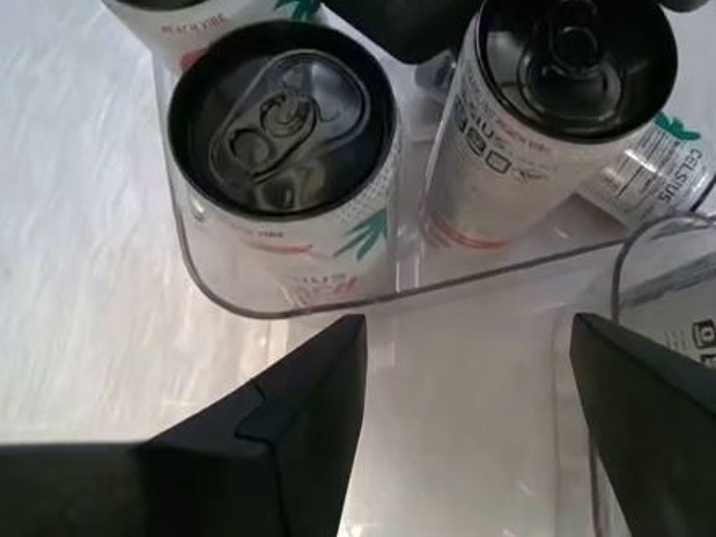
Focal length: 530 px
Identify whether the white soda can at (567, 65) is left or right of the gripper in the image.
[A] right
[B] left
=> A
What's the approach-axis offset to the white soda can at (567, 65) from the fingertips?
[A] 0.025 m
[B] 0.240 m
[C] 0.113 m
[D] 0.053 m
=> D
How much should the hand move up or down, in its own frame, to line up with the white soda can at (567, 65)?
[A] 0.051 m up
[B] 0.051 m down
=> A
